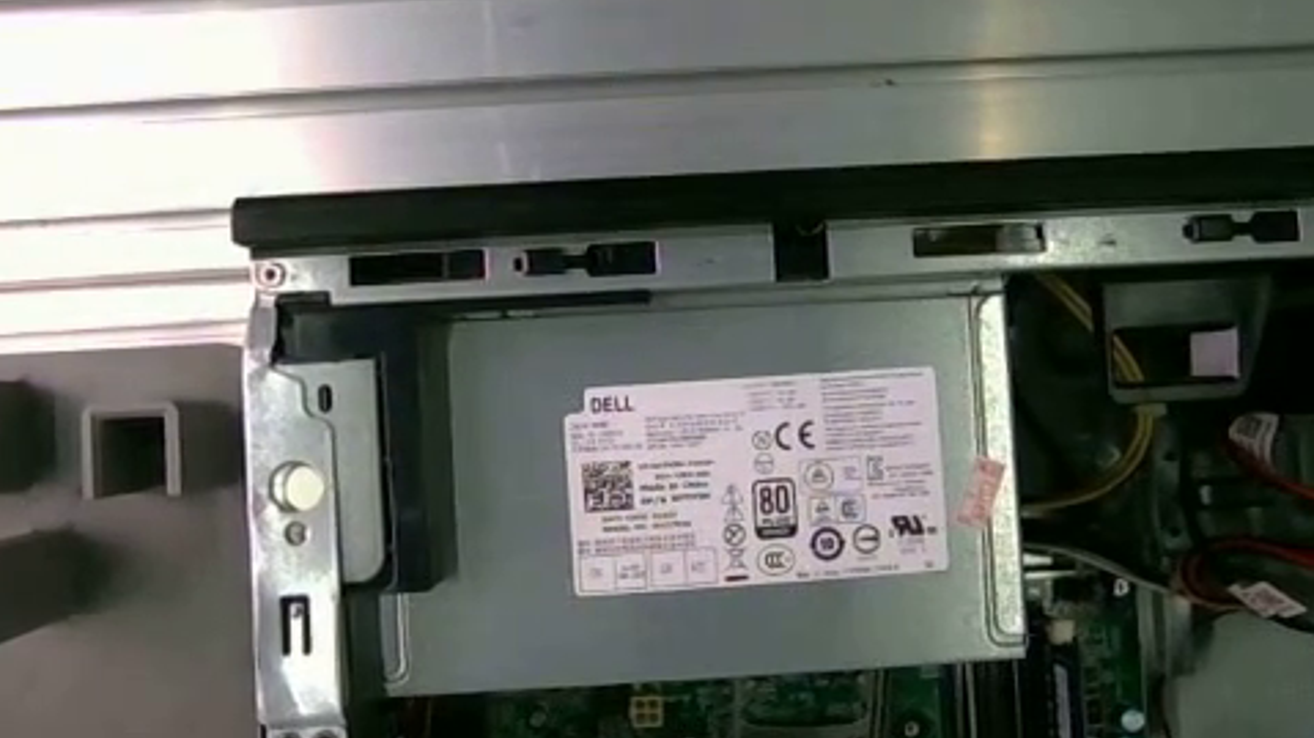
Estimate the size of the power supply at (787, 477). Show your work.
Real size: about 11.6 cm
Edge pixels: (450, 497), (1009, 465)
Size in the image = sqrt((1009 - 450)^2 + (497 - 465)^2) = 560 px
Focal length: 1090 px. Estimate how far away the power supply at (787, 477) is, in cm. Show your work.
Distance from the camera = focal length * real size / size in the image = 1090 * 11.6 / 560 = 22.6 cm
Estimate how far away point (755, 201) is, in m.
0.214
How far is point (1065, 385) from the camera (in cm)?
37.8
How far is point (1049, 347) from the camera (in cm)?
37.8
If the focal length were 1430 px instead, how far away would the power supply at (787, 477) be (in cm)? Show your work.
Distance from the camera = focal length * real size / size in the image = 1430 * 11.6 / 560 = 29.6 cm
